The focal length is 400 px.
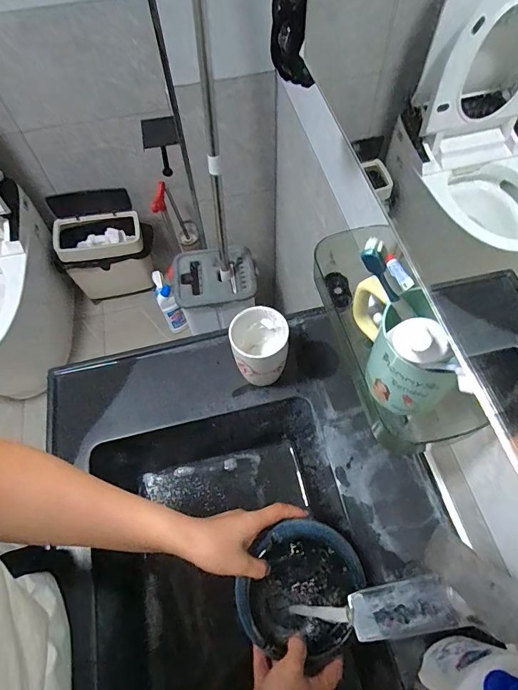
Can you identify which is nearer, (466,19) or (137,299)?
(466,19)

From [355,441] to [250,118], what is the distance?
81.6 cm

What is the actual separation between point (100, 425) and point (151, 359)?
12.0 centimetres

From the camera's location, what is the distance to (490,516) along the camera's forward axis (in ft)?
1.332

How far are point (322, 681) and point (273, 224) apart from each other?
3.701 ft

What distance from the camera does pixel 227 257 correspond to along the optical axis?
3.952 feet

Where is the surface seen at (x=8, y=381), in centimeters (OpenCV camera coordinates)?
(-92.9, 13.6, 149.1)

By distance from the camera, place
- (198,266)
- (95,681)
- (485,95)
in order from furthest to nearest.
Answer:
(485,95)
(198,266)
(95,681)

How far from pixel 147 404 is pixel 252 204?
79.0 centimetres

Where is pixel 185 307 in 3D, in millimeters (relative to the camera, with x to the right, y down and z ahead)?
(-203, -103, 1108)

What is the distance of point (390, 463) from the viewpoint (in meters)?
0.524

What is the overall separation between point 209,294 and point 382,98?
1.202 metres

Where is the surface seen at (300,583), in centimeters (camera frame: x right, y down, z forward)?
(4.7, 26.9, 45.4)

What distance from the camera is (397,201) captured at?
176.2cm

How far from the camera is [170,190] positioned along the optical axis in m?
1.586

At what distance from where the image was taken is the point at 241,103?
3.081ft

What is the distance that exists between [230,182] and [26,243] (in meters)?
0.844

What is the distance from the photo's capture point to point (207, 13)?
770 mm

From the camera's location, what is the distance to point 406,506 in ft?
1.636

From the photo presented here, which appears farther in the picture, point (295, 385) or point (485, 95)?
point (485, 95)

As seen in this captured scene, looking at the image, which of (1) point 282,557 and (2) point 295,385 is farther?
(2) point 295,385

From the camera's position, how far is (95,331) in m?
1.771

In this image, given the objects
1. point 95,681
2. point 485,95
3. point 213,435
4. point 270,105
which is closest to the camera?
point 95,681
